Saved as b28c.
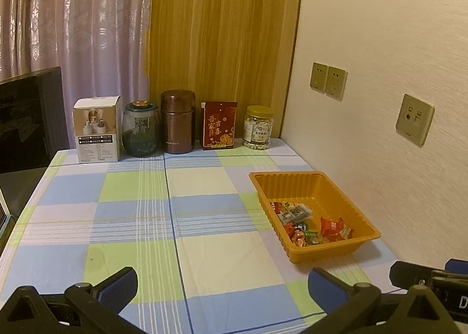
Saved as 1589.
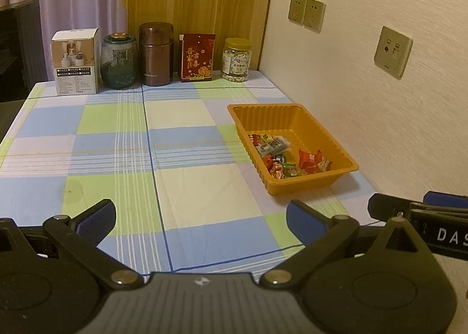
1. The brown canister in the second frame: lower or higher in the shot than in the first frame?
Higher.
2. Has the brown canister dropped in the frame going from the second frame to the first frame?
Yes.
